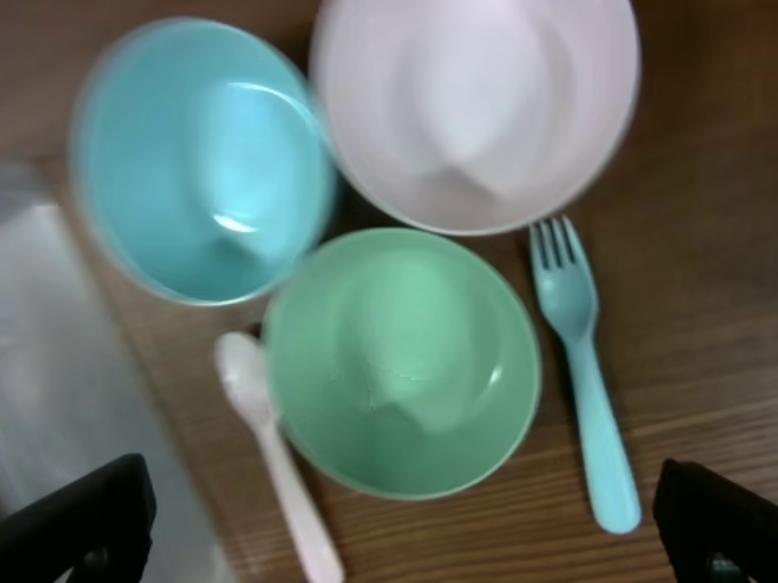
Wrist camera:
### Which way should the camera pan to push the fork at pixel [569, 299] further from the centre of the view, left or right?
left

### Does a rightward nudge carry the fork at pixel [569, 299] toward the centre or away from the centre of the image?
away from the centre

